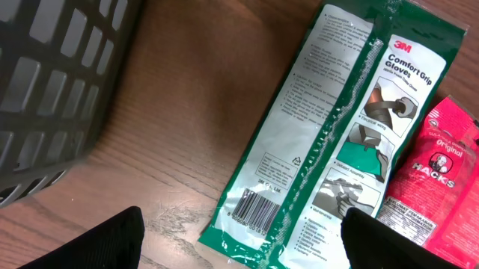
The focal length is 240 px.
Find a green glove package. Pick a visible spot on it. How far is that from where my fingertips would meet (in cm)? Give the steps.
Where the fingertips would meet: at (236, 223), depth ~ 9.5 cm
Green glove package: at (378, 51), depth ~ 22.2 cm
Ahead = object depth - fingertip depth = 22.2 - 9.5 = 12.7 cm
Right of the fingertips ~ 12.9 cm
Down from the fingertips ~ -11.3 cm
Straight-line distance = sqrt(ahead**2 + right**2 + down**2) = sqrt(12.7**2 + 12.9**2 + (-11.3)**2) = 21.3 cm
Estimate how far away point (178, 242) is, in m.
0.232
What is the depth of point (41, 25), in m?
0.117
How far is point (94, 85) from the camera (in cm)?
18.5
